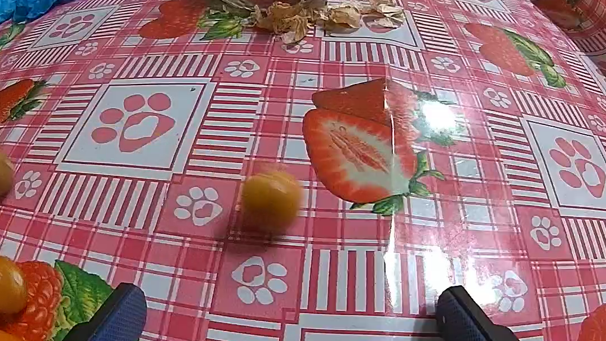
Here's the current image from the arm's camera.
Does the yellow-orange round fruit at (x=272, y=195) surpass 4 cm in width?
no
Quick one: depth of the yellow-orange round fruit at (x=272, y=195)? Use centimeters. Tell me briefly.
Maybe 12.2 cm.
